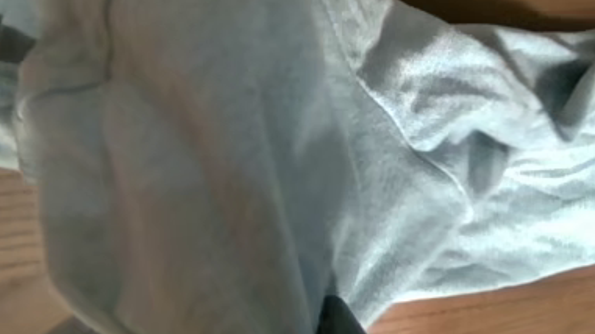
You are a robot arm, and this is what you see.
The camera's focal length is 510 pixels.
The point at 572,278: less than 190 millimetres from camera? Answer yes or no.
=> no
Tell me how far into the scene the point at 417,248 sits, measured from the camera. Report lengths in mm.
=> approximately 301 millimetres
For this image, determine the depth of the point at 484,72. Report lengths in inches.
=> approximately 10.3 inches
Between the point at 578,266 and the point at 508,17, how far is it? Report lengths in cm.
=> approximately 19.2 centimetres
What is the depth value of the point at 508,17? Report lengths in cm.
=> approximately 27.3 centimetres
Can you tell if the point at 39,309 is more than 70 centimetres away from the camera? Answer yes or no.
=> no
